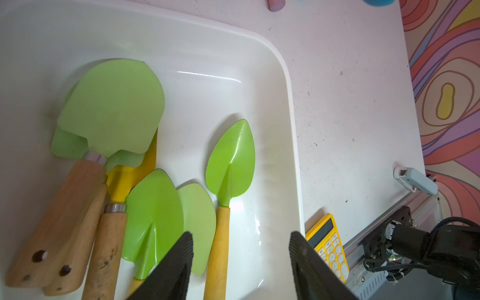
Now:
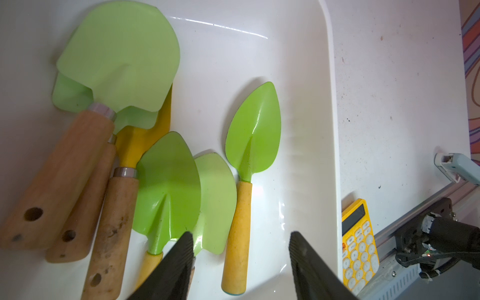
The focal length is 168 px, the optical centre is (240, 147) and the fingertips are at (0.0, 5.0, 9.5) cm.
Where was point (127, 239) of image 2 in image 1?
[117, 268]
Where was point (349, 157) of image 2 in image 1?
[318, 176]
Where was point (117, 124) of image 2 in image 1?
[108, 166]
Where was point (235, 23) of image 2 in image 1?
[213, 70]
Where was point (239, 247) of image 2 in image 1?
[218, 267]
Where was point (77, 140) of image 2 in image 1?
[75, 187]
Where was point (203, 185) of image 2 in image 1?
[185, 212]
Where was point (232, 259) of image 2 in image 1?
[212, 278]
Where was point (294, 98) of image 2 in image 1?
[264, 130]
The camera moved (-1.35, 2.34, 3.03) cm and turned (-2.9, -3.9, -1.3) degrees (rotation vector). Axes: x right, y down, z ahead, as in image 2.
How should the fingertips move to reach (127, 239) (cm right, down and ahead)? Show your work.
Same point in image 1: (117, 268)
Lens distortion: small
With the camera's turn undone = (117, 268) rotated by (2.9, 3.9, 1.3) degrees = (135, 248)
Shift in y = 248 - 239 = 9 px, too small to triangulate
Depth ≈ 12.6 cm
Right of the camera ≈ -8.6 cm
Down from the camera ≈ 6.4 cm
Offset = (right, down, depth) - fingertips = (-8.6, 6.4, 12.6) - (0.0, 5.0, 9.5) = (-8.6, 1.4, 3.1) cm
Would closing now pinch that exact spot? no
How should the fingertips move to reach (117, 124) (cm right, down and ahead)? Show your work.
Same point in image 1: (108, 166)
Lens distortion: small, but non-square pixels can throw off triangulation
Depth ≈ 14.4 cm
Right of the camera = (x - centre x) * depth / focal length = (117 - 240) * 14.4 / 168 = -10.5 cm
Down from the camera = (y - centre y) * depth / focal length = (124 - 147) * 14.4 / 168 = -2.0 cm
Offset = (right, down, depth) - fingertips = (-10.5, -2.0, 14.4) - (0.0, 5.0, 9.5) = (-10.5, -7.0, 4.9) cm
Would closing now pinch that exact spot? no
